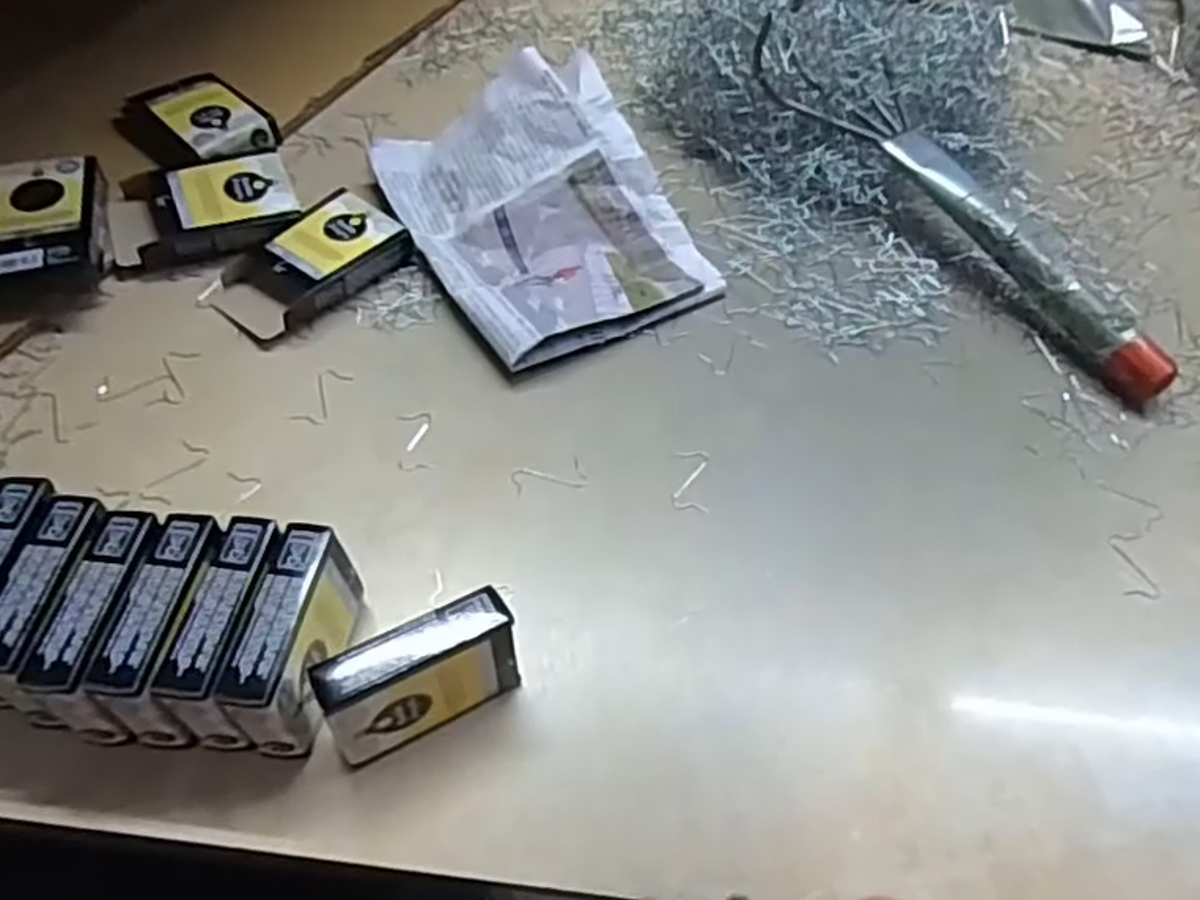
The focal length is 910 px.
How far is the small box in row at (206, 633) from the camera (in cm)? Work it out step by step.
Edges: (231, 518), (203, 745)
Real span ≈ 8.8 cm
Apparent span = √((231 − 203)² + (745 − 518)²) = 229 px
Distance = focal length × real span / apparent span = 910 × 8.8 / 229 = 35.0 cm
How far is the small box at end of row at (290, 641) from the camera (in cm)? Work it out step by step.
Edges: (334, 534), (251, 744)
Real span ≈ 8.7 cm
Apparent span = √((334 − 251)² + (744 − 534)²) = 226 px
Distance = focal length × real span / apparent span = 910 × 8.7 / 226 = 35.0 cm
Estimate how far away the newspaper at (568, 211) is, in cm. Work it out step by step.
Edges: (516, 52), (673, 316)
Real span ≈ 17.4 cm
Apparent span = √((673 − 516)² + (316 − 52)²) = 307 px
Distance = focal length × real span / apparent span = 910 × 17.4 / 307 = 51.6 cm
